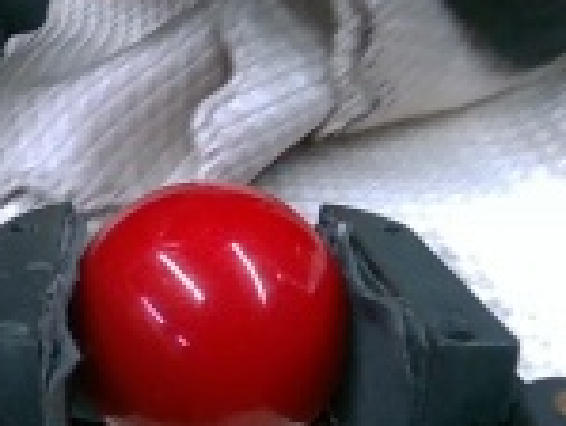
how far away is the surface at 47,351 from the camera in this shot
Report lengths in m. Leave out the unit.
0.068
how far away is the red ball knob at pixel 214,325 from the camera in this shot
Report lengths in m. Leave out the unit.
0.074
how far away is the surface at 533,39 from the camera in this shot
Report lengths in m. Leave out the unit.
0.126
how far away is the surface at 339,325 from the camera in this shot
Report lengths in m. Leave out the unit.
0.083
